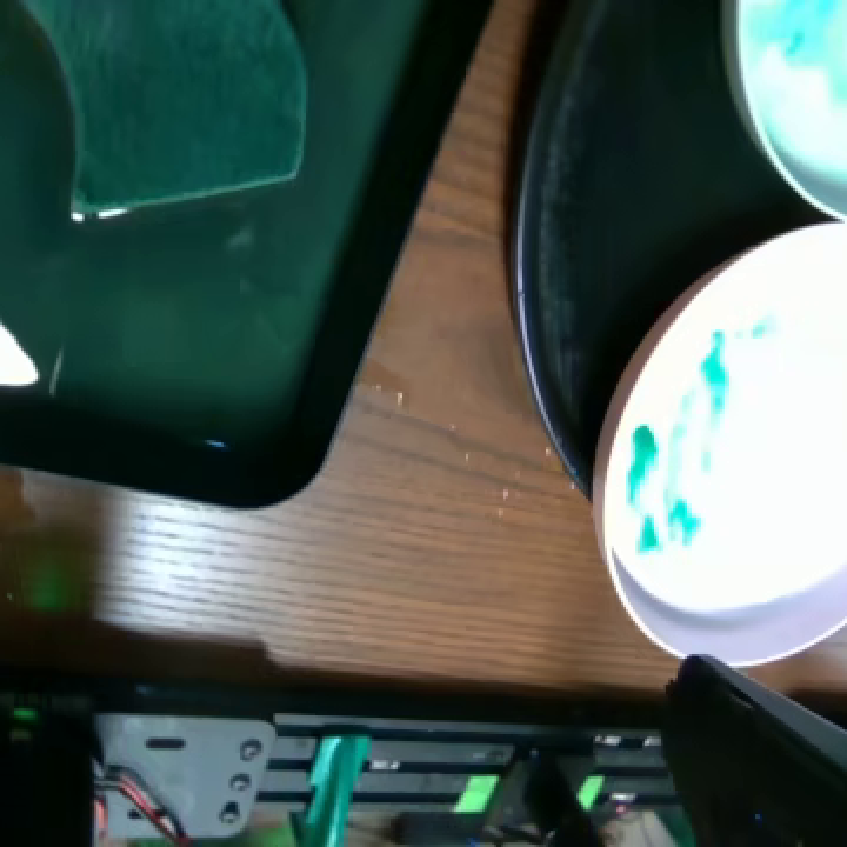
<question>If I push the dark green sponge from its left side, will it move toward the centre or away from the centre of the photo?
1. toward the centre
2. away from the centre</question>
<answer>1.</answer>
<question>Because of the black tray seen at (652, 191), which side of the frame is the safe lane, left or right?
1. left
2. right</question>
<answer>1.</answer>
